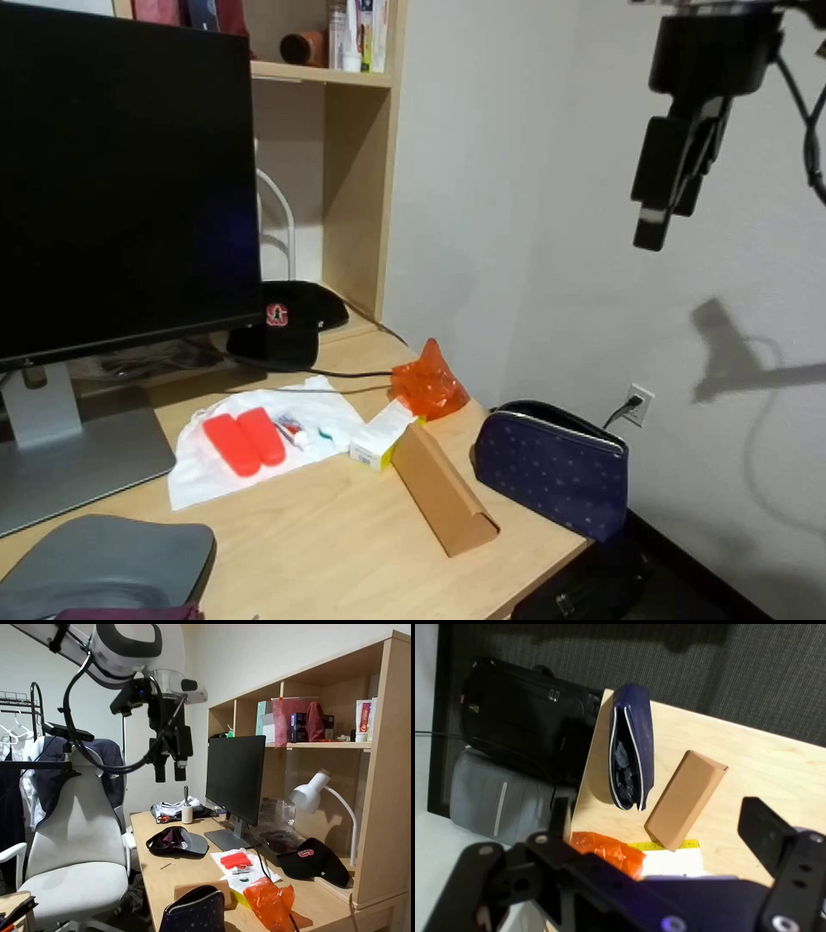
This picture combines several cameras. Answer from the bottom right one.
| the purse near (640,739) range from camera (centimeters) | 43.5 |
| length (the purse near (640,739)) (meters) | 0.190 |
